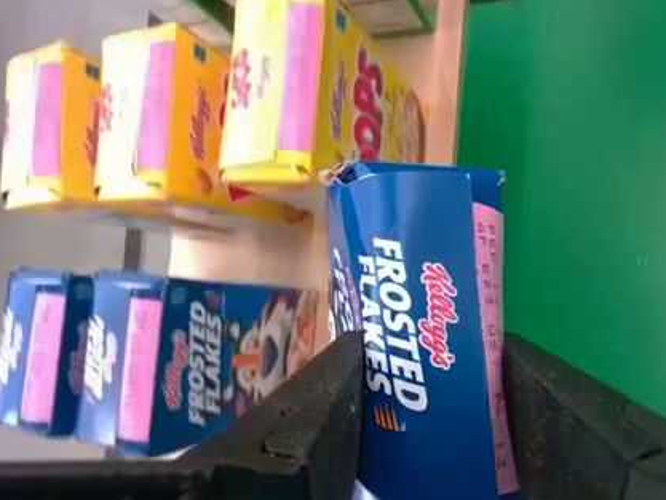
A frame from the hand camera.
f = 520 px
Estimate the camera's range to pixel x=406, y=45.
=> It's 30.1cm away.
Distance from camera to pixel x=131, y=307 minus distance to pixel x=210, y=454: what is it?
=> Around 14.9cm, I think.
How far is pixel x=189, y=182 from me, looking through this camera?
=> That's 22.6cm.
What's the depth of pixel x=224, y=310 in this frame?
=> Maybe 23.6cm.
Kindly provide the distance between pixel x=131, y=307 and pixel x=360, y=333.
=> Somewhere around 13.8cm.
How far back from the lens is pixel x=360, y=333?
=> Roughly 9.9cm.
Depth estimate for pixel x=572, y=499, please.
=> Approximately 6.9cm.
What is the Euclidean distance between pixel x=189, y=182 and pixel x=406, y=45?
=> Straight line: 15.7cm.
